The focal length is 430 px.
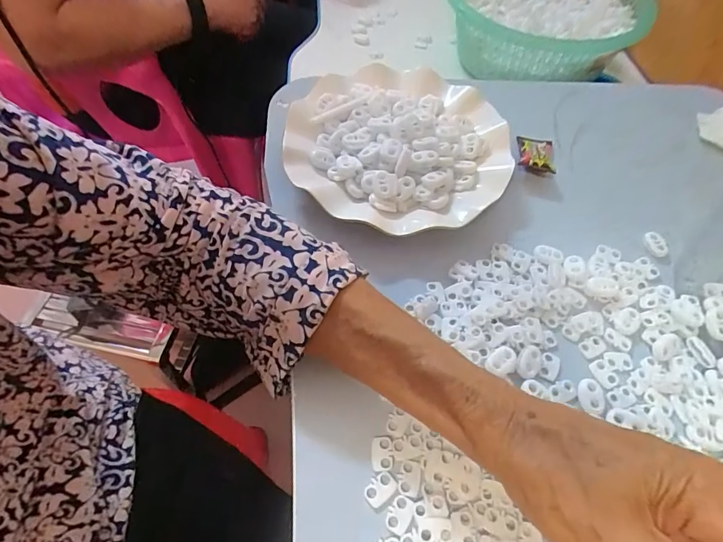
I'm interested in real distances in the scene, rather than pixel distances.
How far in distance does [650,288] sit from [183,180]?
1.087 ft

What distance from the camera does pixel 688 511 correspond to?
15.0 centimetres

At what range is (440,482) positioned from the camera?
238 mm

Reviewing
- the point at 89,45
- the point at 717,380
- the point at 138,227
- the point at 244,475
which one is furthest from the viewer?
the point at 89,45

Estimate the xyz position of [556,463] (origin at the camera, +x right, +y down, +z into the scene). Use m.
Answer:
(0.076, 0.075, 0.165)

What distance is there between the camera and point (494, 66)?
52.9cm

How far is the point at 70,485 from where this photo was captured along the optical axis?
29.6 centimetres

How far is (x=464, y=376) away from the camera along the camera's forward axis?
199 millimetres

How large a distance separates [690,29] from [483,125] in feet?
1.493

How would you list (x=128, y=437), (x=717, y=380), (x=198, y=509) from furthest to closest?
(x=198, y=509) > (x=128, y=437) > (x=717, y=380)

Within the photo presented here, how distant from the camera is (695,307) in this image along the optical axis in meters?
0.298

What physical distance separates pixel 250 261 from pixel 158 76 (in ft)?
1.793

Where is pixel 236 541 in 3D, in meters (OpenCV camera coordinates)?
(-0.112, 0.242, 0.382)

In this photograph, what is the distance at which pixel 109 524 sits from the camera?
1.006 ft

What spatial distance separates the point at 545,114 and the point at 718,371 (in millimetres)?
256

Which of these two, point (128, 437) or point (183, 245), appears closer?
point (183, 245)

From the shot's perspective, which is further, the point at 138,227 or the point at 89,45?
the point at 89,45

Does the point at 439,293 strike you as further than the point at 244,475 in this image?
No

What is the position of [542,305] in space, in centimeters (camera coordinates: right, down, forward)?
(12.8, 2.4, 30.0)

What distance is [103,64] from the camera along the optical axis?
0.590 metres

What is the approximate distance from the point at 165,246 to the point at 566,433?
0.222 meters

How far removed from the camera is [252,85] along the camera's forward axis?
0.737 m
